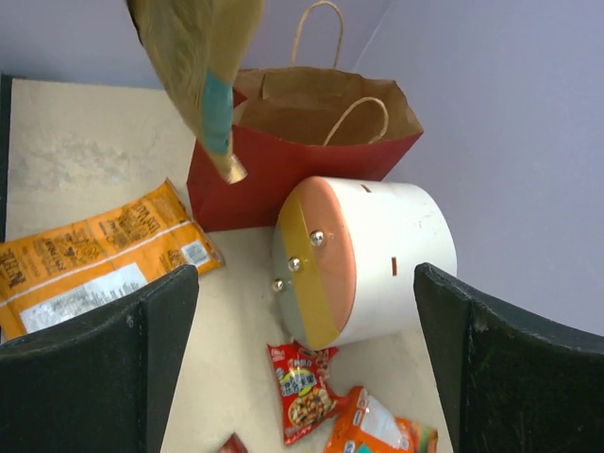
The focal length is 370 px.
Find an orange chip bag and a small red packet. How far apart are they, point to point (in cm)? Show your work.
Orange chip bag: pixel (365, 428), depth ~ 54.2 cm
Small red packet: pixel (309, 401), depth ~ 51.5 cm
Offset across the image ~ 9.9 cm
Depth offset = 54.2 - 51.5 = 2.7 cm
Distance = sqrt(offset across the image**2 + depth offset**2) = sqrt(9.9**2 + 2.7**2) = 10.3 cm
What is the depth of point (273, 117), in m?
0.583
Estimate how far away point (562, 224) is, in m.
0.545
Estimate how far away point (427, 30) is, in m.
0.734
